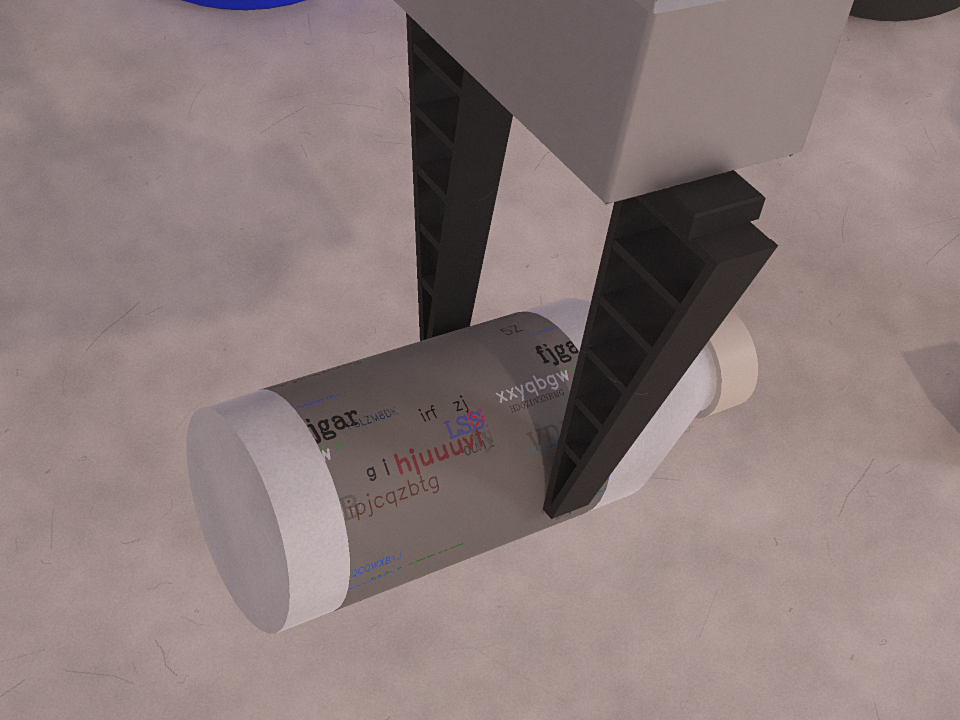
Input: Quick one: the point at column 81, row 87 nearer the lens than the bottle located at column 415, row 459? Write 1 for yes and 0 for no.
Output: 0
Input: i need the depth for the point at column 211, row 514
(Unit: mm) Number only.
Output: 357
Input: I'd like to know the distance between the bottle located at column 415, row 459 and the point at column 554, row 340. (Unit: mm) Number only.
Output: 52
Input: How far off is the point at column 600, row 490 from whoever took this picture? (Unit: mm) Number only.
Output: 369
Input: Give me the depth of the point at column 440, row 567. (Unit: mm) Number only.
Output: 355
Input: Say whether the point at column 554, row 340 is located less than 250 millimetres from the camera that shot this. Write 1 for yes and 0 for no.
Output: 0
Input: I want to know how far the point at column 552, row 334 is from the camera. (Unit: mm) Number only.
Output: 367
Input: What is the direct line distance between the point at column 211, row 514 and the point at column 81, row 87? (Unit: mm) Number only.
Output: 369
